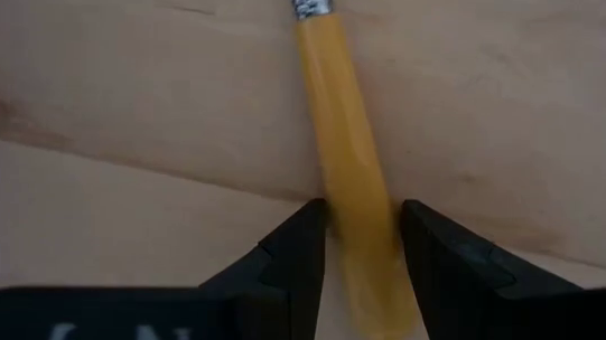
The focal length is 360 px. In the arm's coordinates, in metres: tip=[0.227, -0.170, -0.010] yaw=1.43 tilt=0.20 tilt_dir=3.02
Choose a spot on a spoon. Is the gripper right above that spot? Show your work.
Spoon: at (335, 142)
Spot straight below the gripper: (369, 218)
Error right in the picture ~ -0.010 m
Error up in the picture ~ 0.024 m
Picture right, in the arm's axes = (cos(yaw), sin(yaw)) = (cos(1.43), sin(1.43)) = (0.140, 0.990)
Picture up, in the arm's axes = (-sin(yaw), cos(yaw)) = (-0.990, 0.140)
Move = error right * picture right + error up * picture up = -0.010 * (0.140, 0.990) + 0.024 * (-0.990, 0.140) = (-0.025, -0.007) m
Target = tip + move = (0.227, -0.170) + (-0.025, -0.007) = (0.202, -0.177) m
Length of the move = sqrt((-0.025)**2 + (-0.007)**2) = 0.026 m
Lined up (within 0.02 m)? 0.026 >= 0.02, so no
